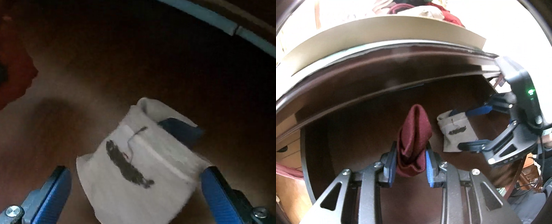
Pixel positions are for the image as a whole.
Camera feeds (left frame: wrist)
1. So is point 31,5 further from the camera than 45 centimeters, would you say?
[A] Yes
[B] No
B
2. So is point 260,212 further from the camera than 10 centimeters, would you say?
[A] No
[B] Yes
A
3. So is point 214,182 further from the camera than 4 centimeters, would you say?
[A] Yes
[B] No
A
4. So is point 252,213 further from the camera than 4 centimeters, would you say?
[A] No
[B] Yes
B
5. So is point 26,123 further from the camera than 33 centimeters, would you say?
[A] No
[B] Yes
A
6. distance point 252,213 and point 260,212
0.4 centimeters
